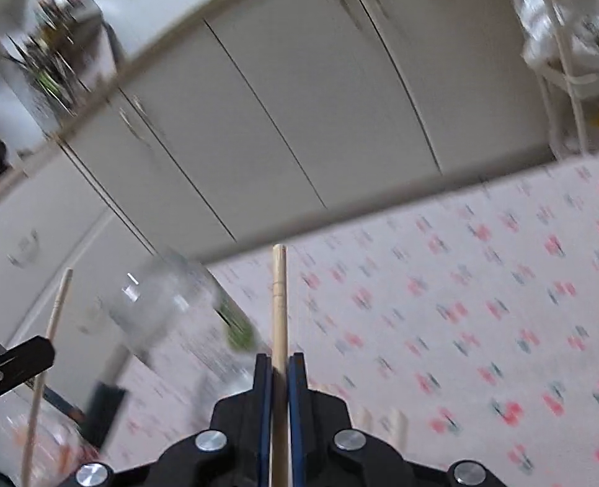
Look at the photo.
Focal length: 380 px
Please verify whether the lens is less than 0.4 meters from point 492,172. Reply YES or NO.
NO.

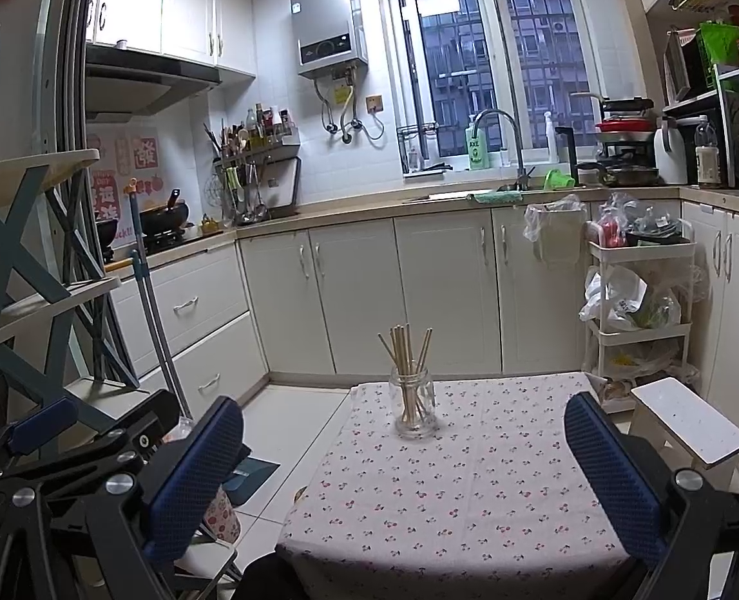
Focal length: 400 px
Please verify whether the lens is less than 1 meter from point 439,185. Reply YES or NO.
NO.

